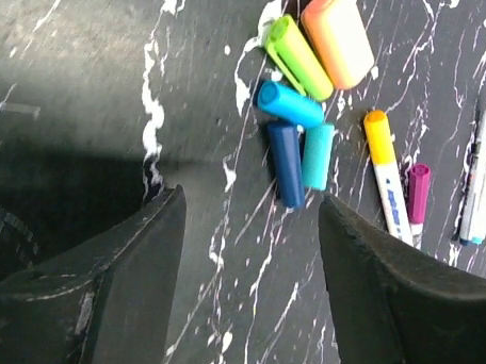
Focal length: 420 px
- gripper to the green-capped pen: go left or go right?
= right
- gripper to the purple pen cap: go left or go right?
= right
- what is distance of the purple pen cap to the camera
Give it in centimetres. Digits only.
= 27.1
